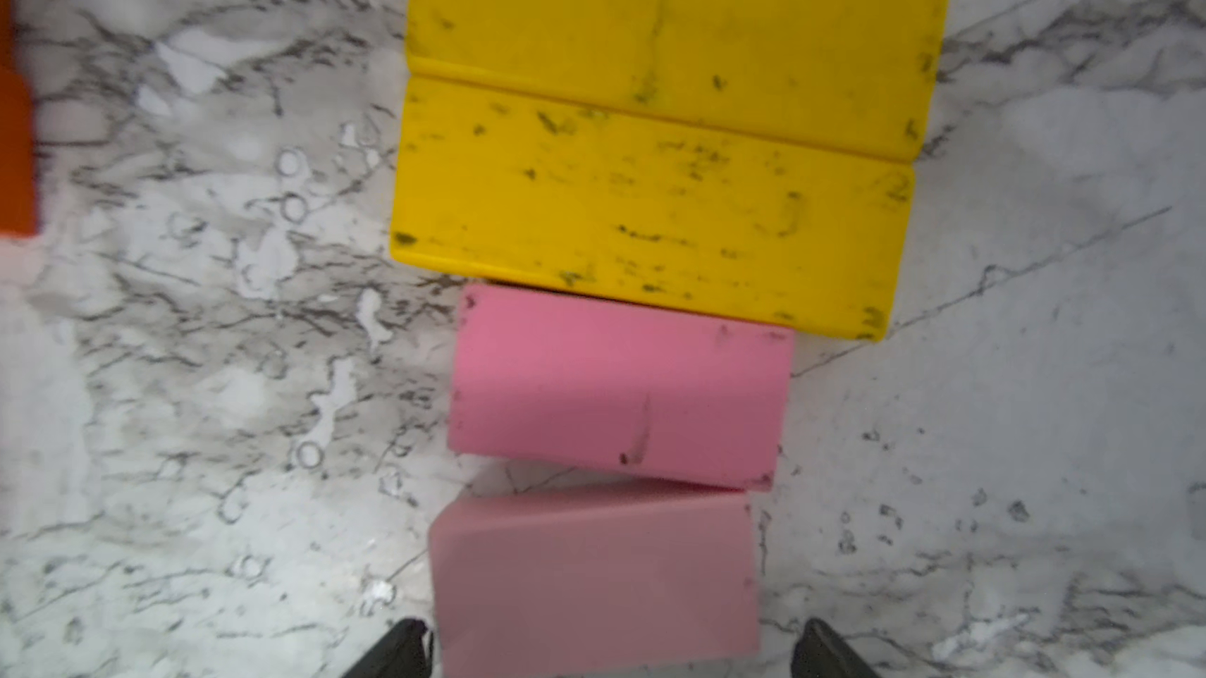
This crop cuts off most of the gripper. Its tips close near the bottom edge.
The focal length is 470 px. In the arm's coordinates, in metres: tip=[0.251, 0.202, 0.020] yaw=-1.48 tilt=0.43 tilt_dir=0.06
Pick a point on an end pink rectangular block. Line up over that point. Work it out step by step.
End pink rectangular block: at (593, 581)
Going straight down, the gripper lands at: (617, 631)
Error right in the picture ≈ -0.005 m
Error up in the picture ≈ 0.020 m
Picture right, in the arm's axes = (cos(yaw), sin(yaw)) = (cos(-1.48), sin(-1.48)) = (0.091, -0.996)
Picture up, in the arm's axes = (-sin(yaw), cos(yaw)) = (0.996, 0.091)
Move = error right · picture right + error up · picture up = -0.005 · (0.091, -0.996) + 0.020 · (0.996, 0.091) = (0.019, 0.007) m
Goal = tip + move = (0.251, 0.202) + (0.019, 0.007) = (0.270, 0.209) m
Distance to move = √(0.019² + 0.007²) = 0.02025 m
Lined up before moving (within 0.02 m)? 0.02025 ≥ 0.02, so no
